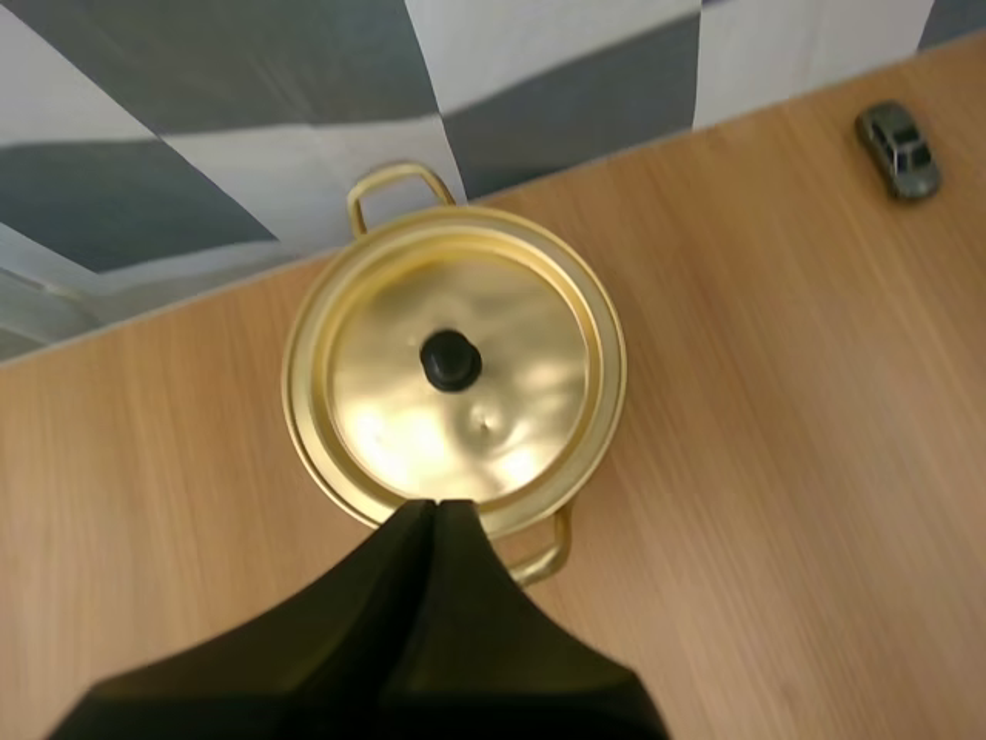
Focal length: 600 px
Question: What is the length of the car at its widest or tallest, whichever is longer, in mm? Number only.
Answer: 69

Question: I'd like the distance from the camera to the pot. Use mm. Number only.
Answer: 277

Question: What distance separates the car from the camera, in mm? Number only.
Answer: 361

